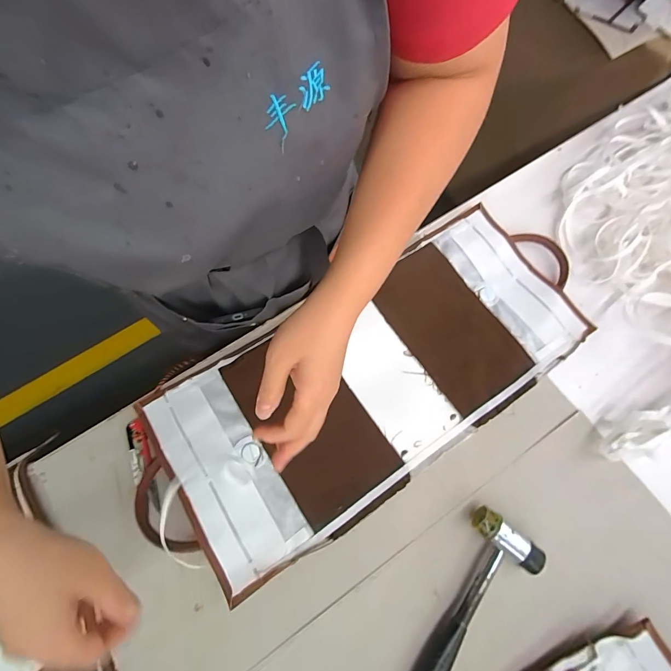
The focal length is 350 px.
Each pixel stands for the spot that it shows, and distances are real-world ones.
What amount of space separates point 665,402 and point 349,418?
37.2 centimetres

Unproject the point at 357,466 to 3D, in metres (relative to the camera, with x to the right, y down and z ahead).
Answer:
(0.025, 0.145, 0.385)

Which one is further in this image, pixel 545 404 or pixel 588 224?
pixel 588 224

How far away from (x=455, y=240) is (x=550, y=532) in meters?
0.369

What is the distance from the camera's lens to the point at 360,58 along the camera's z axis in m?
0.166

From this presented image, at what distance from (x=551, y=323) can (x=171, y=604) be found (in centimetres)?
54.5

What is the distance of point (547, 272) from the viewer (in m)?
0.486

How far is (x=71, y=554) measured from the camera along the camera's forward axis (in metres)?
0.233

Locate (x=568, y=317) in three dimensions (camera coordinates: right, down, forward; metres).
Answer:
(0.307, -0.023, 0.457)

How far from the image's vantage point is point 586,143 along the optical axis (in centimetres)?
59.6

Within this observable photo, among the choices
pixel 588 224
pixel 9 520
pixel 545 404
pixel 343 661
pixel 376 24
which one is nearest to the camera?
pixel 376 24

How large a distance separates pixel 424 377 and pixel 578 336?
0.685ft

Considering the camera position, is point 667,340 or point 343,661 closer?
point 343,661

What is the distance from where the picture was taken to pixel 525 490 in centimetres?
38.8

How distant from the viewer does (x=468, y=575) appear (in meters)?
0.348

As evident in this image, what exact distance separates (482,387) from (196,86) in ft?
1.328

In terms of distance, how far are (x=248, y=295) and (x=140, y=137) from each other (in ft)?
0.820

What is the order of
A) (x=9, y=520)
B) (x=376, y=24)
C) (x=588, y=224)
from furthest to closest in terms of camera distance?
1. (x=588, y=224)
2. (x=9, y=520)
3. (x=376, y=24)

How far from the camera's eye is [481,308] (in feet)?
1.513

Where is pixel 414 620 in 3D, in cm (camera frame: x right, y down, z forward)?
(7.8, 28.2, 34.4)

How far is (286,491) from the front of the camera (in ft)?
1.220

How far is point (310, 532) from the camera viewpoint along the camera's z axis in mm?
355

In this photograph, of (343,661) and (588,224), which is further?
(588,224)
